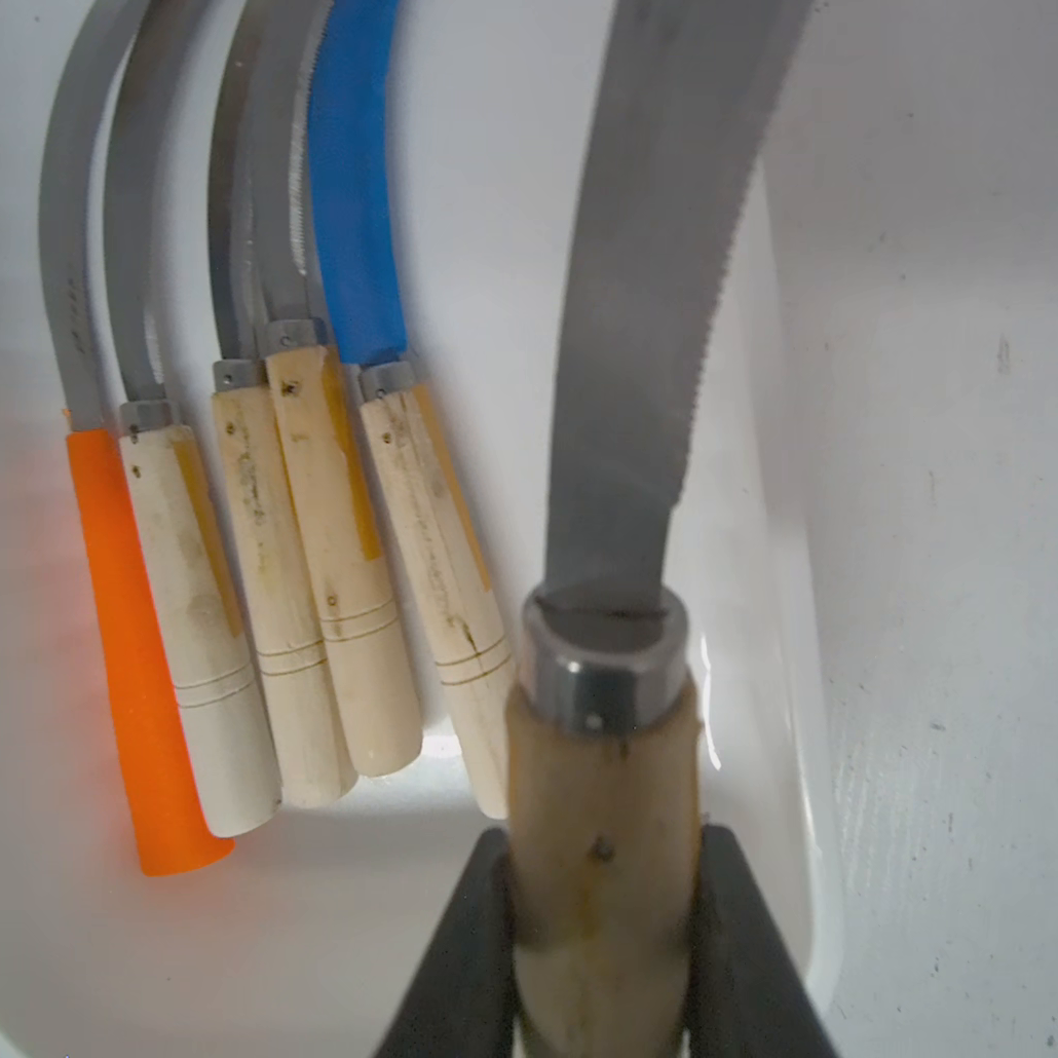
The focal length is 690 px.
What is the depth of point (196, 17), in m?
0.211
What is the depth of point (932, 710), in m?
0.217
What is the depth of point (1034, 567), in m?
0.207
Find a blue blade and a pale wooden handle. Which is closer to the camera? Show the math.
Blue blade: at (350, 67), depth ≈ 20.1 cm
Pale wooden handle: at (221, 705), depth ≈ 22.9 cm
Depths: 20.1 < 22.9
Closer: blue blade
